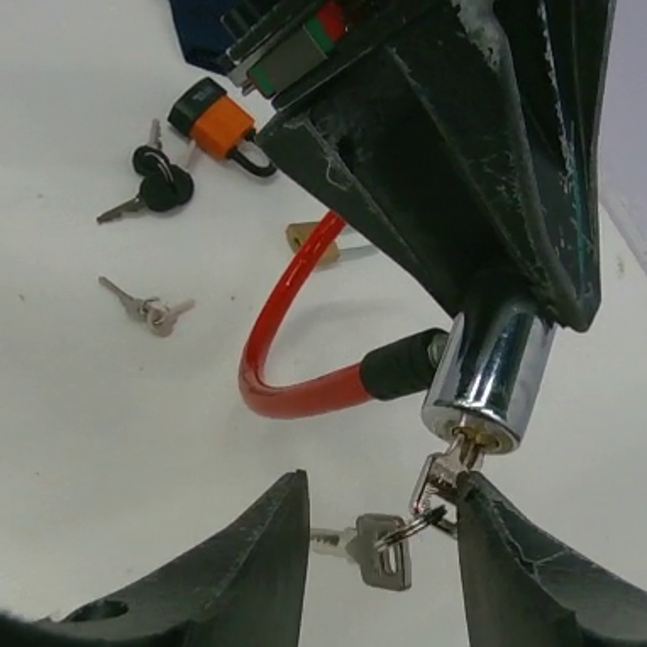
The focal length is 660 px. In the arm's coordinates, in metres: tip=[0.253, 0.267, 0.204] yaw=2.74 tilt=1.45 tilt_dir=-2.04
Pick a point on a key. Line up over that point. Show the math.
Key: pixel (442, 480)
Where the gripper would land: (174, 643)
Gap right in the image ≈ 0.010 m
Gap up in the image ≈ -0.001 m
Image right, in the arm's axes = (cos(yaw), sin(yaw)) = (cos(2.74), sin(2.74)) = (-0.920, 0.391)
Image up, in the arm's axes = (-sin(yaw), cos(yaw)) = (-0.391, -0.920)
Move = gap right * image right + gap up * image up = 0.010 * (-0.920, 0.391) + (-0.001) * (-0.391, -0.920) = (-0.009, 0.005) m
Target = tip + move = (0.253, 0.267) + (-0.009, 0.005) = (0.244, 0.272) m
Length of the move = sqrt((-0.009)^2 + 0.005^2) = 0.010 m
Lined up before the move (within 0.02 m)? 0.010 < 0.02, so yes
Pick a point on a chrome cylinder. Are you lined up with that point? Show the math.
Chrome cylinder: pixel (492, 375)
Where the gripper would land: (174, 643)
Gap right in the image ≈ 0.015 m
Gap up in the image ≈ 0.021 m
Image right, in the arm's axes = (cos(yaw), sin(yaw)) = (cos(2.74), sin(2.74)) = (-0.920, 0.391)
Image up, in the arm's axes = (-sin(yaw), cos(yaw)) = (-0.391, -0.920)
Move = gap right * image right + gap up * image up = 0.015 * (-0.920, 0.391) + 0.021 * (-0.391, -0.920) = (-0.022, -0.013) m
Target = tip + move = (0.253, 0.267) + (-0.022, -0.013) = (0.231, 0.254) m
Length of the move = sqrt((-0.022)^2 + (-0.013)^2) = 0.026 m
Lined up (within 0.02 m)? 0.026 >= 0.02, so no
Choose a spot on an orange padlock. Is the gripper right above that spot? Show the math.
Orange padlock: pixel (217, 124)
Where the gripper would land: (174, 643)
Gap right in the image ≈ -0.030 m (measured parallel to the ground, though from here the point appears right of the landing spot)
Gap up in the image ≈ 0.315 m
Image right, in the arm's axes = (cos(yaw), sin(yaw)) = (cos(2.74), sin(2.74)) = (-0.920, 0.391)
Image up, in the arm's axes = (-sin(yaw), cos(yaw)) = (-0.391, -0.920)
Move = gap right * image right + gap up * image up = -0.030 * (-0.920, 0.391) + 0.315 * (-0.391, -0.920) = (-0.096, -0.302) m
Target = tip + move = (0.253, 0.267) + (-0.096, -0.302) = (0.157, -0.035) m
Length of the move = sqrt((-0.096)^2 + (-0.302)^2) = 0.317 m
Lined up (within 0.02 m)? 0.317 >= 0.02, so no
